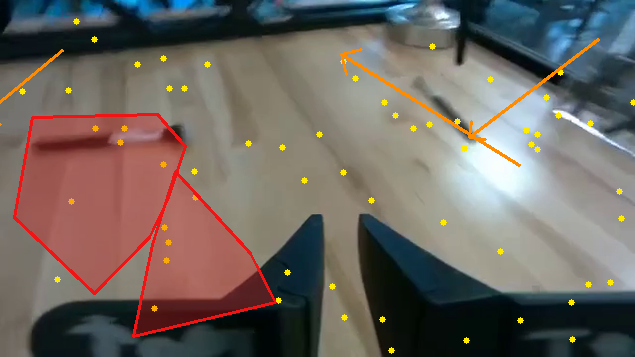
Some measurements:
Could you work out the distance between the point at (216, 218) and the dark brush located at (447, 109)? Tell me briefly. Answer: About 28.6 cm apart.
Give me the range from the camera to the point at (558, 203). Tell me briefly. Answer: Depth: 27.3 cm.
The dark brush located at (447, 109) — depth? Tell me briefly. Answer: Estimated at 37.7 cm.
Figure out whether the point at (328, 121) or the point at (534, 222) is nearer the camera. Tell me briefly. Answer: It's the point at (534, 222).
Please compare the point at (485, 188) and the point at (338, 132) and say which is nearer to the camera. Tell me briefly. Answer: Closer: the point at (485, 188)
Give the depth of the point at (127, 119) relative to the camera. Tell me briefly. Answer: Roughly 34.4 cm.
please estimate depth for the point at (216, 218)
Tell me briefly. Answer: Somewhere near 24.9 cm.
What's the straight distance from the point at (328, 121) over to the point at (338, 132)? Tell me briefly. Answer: I get 2.3 cm.
